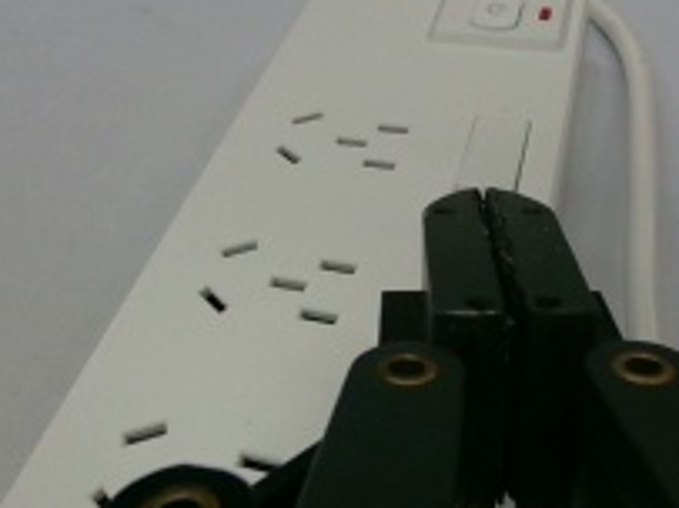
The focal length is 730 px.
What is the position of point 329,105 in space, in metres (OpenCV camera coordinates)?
(-0.002, -0.039, 0.190)

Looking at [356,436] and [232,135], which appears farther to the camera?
[232,135]

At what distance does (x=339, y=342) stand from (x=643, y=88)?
0.115 m

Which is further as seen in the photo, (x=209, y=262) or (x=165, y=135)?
(x=165, y=135)

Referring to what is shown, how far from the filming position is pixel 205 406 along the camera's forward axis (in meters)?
0.141

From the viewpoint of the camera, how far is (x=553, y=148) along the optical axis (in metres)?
0.167

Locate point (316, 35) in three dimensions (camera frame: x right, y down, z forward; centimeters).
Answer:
(-0.7, -6.5, 21.2)

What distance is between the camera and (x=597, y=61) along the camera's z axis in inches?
8.66

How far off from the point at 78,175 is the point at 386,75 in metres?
0.098

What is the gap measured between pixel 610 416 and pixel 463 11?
16.3 centimetres

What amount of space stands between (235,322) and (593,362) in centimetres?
9.4

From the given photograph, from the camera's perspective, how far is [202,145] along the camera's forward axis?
0.738 feet

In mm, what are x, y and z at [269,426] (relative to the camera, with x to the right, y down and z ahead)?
(-12, 31, 136)

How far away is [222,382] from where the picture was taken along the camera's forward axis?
0.144 metres

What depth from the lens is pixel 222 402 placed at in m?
0.141

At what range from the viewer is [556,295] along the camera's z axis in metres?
0.076

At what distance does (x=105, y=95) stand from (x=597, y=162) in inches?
6.35

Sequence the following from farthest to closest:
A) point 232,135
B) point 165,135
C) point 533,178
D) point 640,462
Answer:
point 165,135, point 232,135, point 533,178, point 640,462

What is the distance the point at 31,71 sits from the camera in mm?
265

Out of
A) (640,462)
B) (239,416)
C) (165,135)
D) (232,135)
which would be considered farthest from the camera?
(165,135)

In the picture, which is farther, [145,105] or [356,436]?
[145,105]

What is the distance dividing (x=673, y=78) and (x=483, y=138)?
0.270 feet

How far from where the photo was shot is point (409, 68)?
0.194 meters
